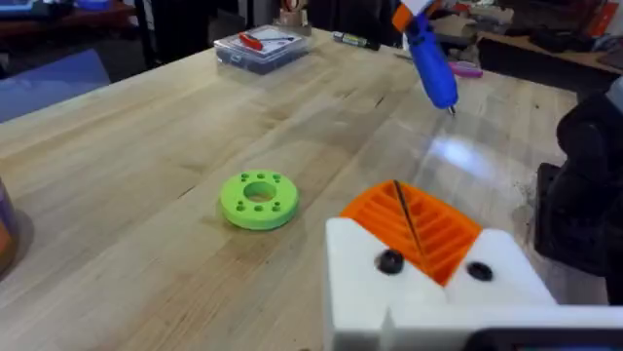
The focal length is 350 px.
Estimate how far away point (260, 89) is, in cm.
67.2
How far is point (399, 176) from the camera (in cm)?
49.0
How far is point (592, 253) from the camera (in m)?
0.390
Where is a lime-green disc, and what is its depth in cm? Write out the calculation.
Location: (258, 191)
Edge pixels: (220, 199), (298, 199)
Span in pixels = 298 − 220 = 78 px
True span ≈ 8.7 cm
Distance from the camera = focal length × true span / span in pixels = 350 × 8.7 / 78 = 39.0 cm
